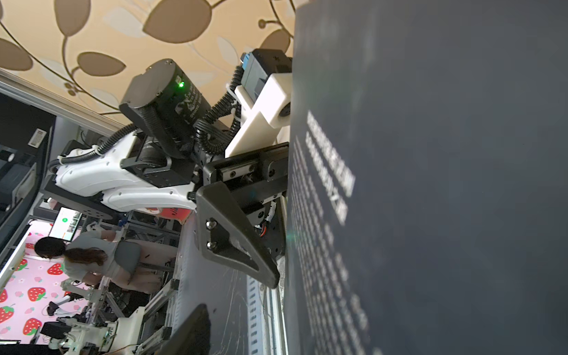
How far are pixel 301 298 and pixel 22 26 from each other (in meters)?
0.741

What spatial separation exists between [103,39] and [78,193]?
0.343 meters

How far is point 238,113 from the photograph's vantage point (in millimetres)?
232

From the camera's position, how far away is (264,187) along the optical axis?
0.792 feet

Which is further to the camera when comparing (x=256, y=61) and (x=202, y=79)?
(x=202, y=79)

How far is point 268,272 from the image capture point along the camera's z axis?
17.6cm

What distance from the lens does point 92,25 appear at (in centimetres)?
48.6

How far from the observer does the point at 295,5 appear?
1.696ft

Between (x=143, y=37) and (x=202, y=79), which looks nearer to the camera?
(x=143, y=37)

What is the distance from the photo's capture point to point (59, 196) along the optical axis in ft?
1.158

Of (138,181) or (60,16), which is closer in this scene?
(138,181)

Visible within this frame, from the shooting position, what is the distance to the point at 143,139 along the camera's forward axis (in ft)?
0.976

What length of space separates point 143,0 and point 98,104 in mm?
287

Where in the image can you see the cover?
(461,197)

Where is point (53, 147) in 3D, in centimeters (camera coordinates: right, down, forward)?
(-73.5, -8.7, 71.9)

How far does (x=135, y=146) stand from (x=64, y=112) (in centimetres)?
48.9

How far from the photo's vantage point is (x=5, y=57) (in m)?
0.501

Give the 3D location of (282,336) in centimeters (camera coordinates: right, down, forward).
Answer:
(-0.2, 21.1, 32.2)
